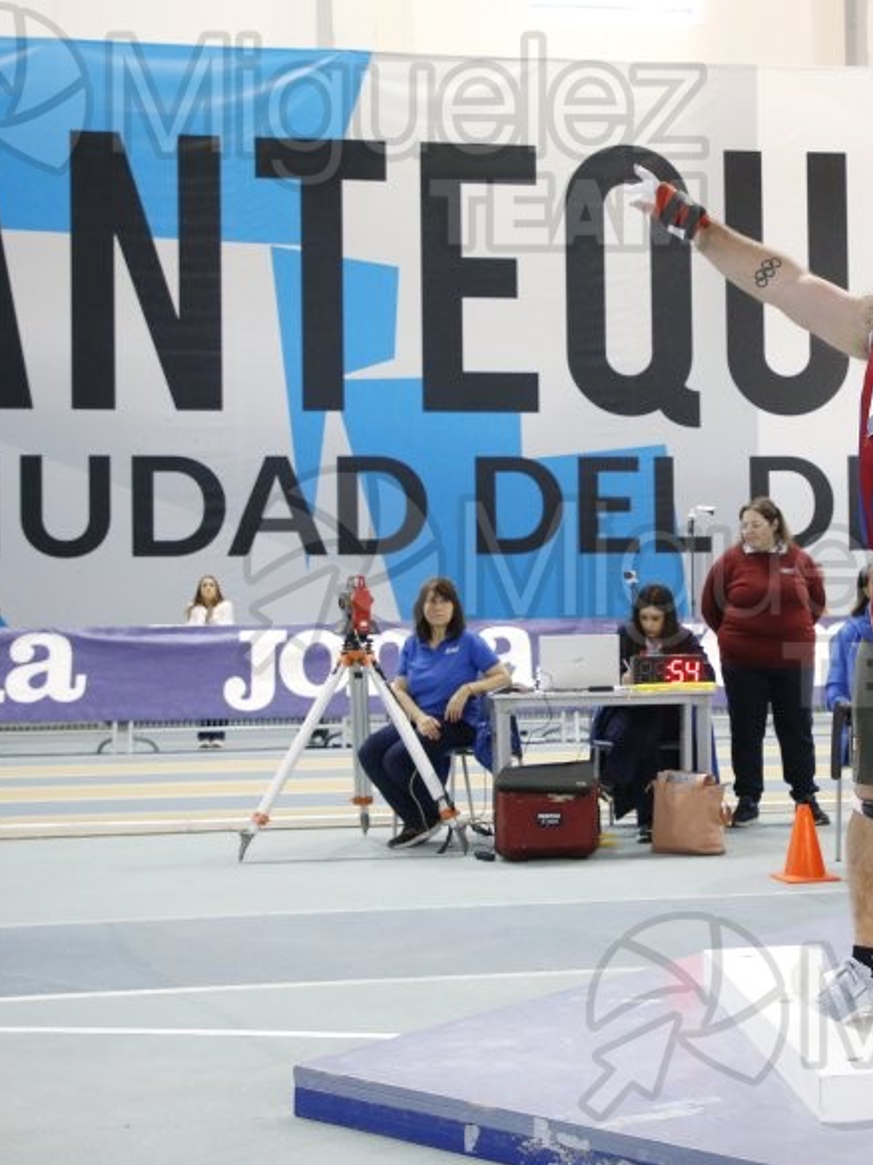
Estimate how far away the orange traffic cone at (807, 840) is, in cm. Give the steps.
Edges: (804, 803), (804, 884)
Actual span ≈ 33.1 cm
Apparent span = 884 - 803 = 81 px
Focal length ≈ 1580 px
Distance = focal length · actual span / apparent span = 1580 · 33.1 / 81 = 645.7 cm
